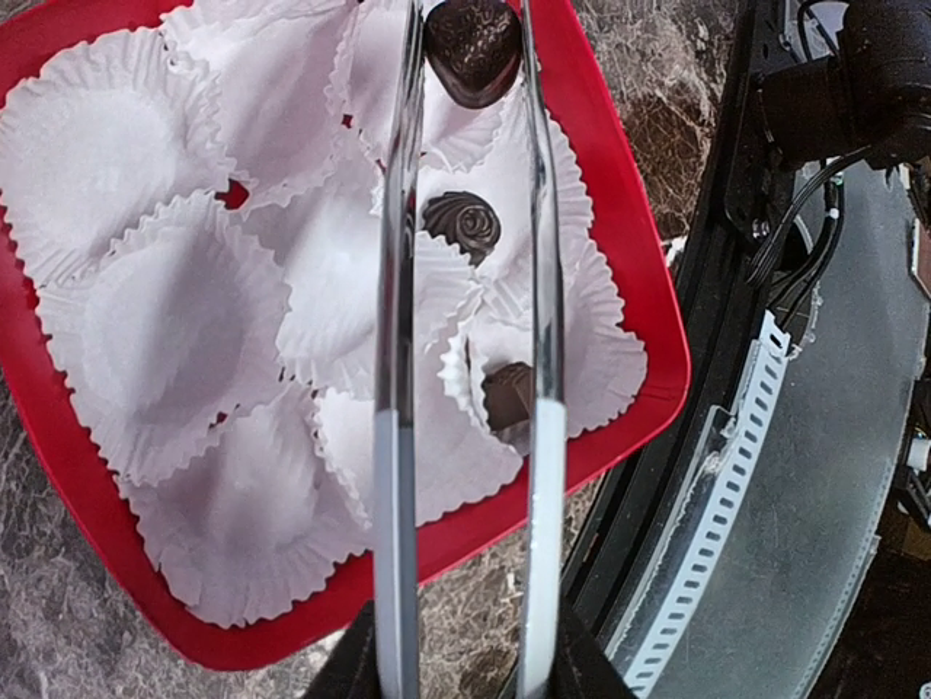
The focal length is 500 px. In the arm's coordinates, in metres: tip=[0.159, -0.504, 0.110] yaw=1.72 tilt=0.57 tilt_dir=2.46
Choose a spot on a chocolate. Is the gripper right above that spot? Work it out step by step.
Chocolate: pixel (457, 217)
Spot straight below the gripper: (373, 512)
Gap right in the image ≈ 0.034 m
Gap up in the image ≈ 0.096 m
Image right, in the arm's axes = (cos(yaw), sin(yaw)) = (cos(1.72), sin(1.72)) = (-0.149, 0.989)
Image up, in the arm's axes = (-sin(yaw), cos(yaw)) = (-0.989, -0.149)
Move = gap right × image right + gap up × image up = 0.034 × (-0.149, 0.989) + 0.096 × (-0.989, -0.149) = (-0.100, 0.019) m
Goal = tip + move = (0.159, -0.504) + (-0.100, 0.019) = (0.059, -0.485) m
Length of the move = √((-0.100)² + 0.019²) = 0.102 m
Lined up (within 0.02 m)? 0.102 ≥ 0.02, so no
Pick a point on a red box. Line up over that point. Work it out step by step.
Red box: pixel (579, 102)
Spot straight below the gripper: (373, 512)
Gap right in the image ≈ 0.066 m
Gap up in the image ≈ 0.135 m
Image right, in the arm's axes = (cos(yaw), sin(yaw)) = (cos(1.72), sin(1.72)) = (-0.149, 0.989)
Image up, in the arm's axes = (-sin(yaw), cos(yaw)) = (-0.989, -0.149)
Move = gap right × image right + gap up × image up = 0.066 × (-0.149, 0.989) + 0.135 × (-0.989, -0.149) = (-0.143, 0.045) m
Goal = tip + move = (0.159, -0.504) + (-0.143, 0.045) = (0.016, -0.459) m
Length of the move = √((-0.143)² + 0.045²) = 0.150 m
Lined up before moving (within 0.02 m)? 0.150 ≥ 0.02, so no
